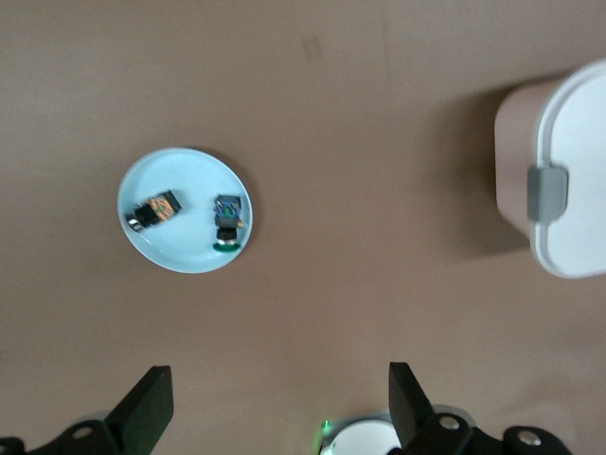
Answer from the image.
Operator: Give an estimate of the distance between the orange switch @ column 154, row 211 and the white box @ column 574, row 180. In inches, please. A rough figure will do. Format: JSON
Robot: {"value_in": 20}
Operator: Measured from the camera, is the white box @ column 574, row 180 farther than the blue switch @ column 226, row 219? Format: JSON
Robot: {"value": false}
Operator: I'd like the distance from the camera to the point at column 384, row 378. In inches, please. A rough figure will do. Format: JSON
Robot: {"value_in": 27}
Operator: How far is the orange switch @ column 154, row 211 from me, looking through this camera, in inches? A rough figure will do. Format: JSON
Robot: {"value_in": 20}
Operator: Tell me how far into the scene the point at column 340, row 54 sits, measured from the camera. In inches, please. A rough figure will do. Format: JSON
Robot: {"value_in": 18}
Operator: Estimate how far the blue switch @ column 226, row 219 lies from the point at column 351, row 382 in the physical scene. In inches, please. A rough figure will do. Format: JSON
Robot: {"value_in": 15}
Operator: what depth is the point at column 506, row 103 at
In inches, please. A rough figure will do. Format: JSON
Robot: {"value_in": 18}
